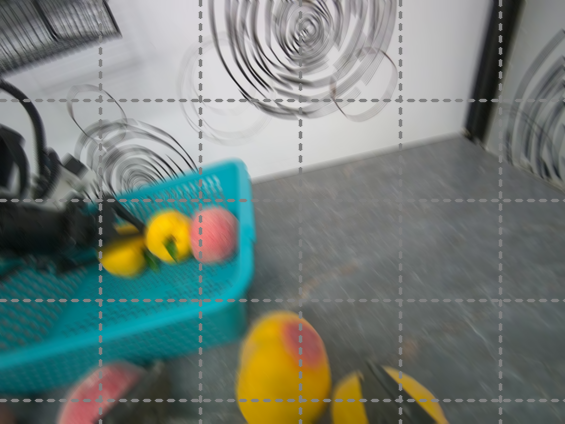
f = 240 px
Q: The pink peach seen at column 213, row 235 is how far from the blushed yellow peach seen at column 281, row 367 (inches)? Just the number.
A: 7.6
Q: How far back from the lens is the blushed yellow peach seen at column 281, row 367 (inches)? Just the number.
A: 6.5
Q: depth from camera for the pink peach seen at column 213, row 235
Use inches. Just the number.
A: 12.5
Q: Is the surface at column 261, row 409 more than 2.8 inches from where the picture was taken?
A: Yep.
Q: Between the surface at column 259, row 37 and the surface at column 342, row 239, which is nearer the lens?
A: surface at column 342, row 239
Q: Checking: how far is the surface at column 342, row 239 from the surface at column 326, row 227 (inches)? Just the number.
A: 1.4
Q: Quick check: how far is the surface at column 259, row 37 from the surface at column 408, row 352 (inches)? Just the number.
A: 19.7
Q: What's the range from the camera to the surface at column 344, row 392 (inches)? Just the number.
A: 6.2
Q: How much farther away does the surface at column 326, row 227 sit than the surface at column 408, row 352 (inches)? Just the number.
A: 5.9
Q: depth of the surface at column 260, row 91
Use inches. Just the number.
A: 19.3
